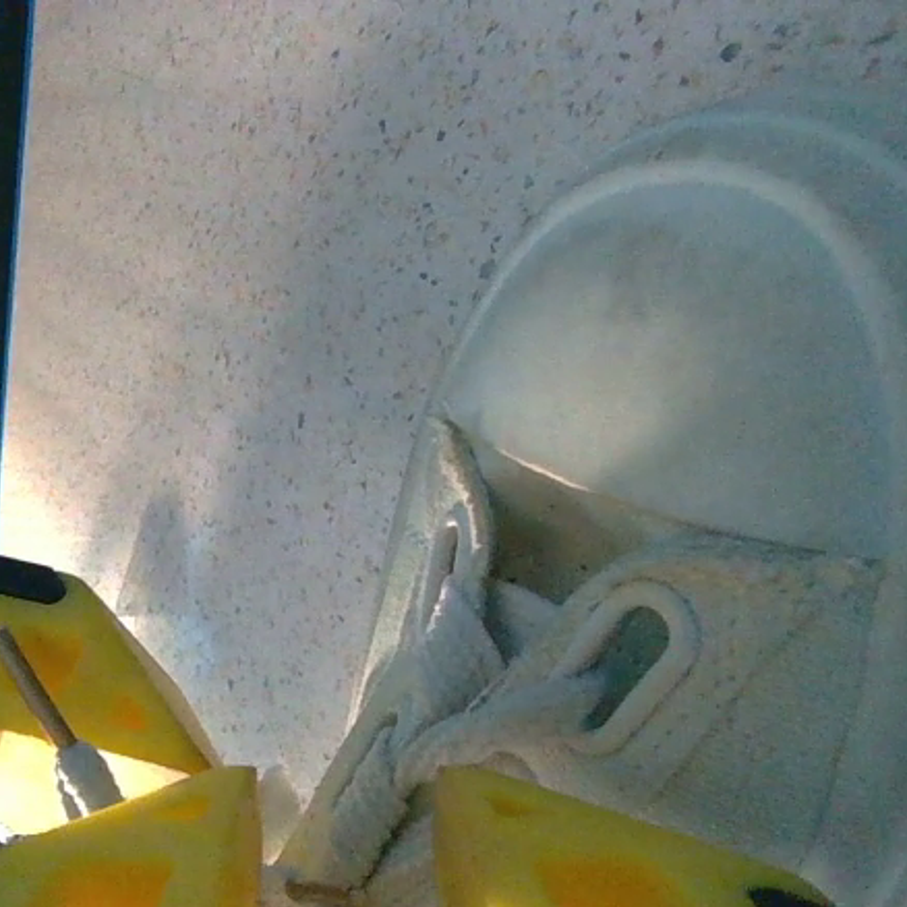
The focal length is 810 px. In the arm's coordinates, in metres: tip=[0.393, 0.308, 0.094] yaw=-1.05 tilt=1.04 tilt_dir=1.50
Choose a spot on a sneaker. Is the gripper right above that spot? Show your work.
Sneaker: pixel (688, 595)
Spot straight below the gripper: (731, 712)
Error right in the image ≈ 0.025 m (measured in the arm's xy plane; from this camera angle, the point appears left of the landing spot)
Error up in the image ≈ 0.024 m
Image right, in the arm's axes = (cos(yaw), sin(yaw)) = (cos(-1.05), sin(-1.05)) = (0.498, -0.867)
Image up, in the arm's axes = (-sin(yaw), cos(yaw)) = (0.867, 0.498)
Move = error right × image right + error up × image up = 0.025 × (0.498, -0.867) + 0.024 × (0.867, 0.498) = (0.033, -0.010) m
Target = tip + move = (0.393, 0.308) + (0.033, -0.010) = (0.426, 0.298) m
Distance to move = √(0.033² + (-0.010)²) = 0.034 m
Lined up (within 0.02 m)? 0.034 ≥ 0.02, so no
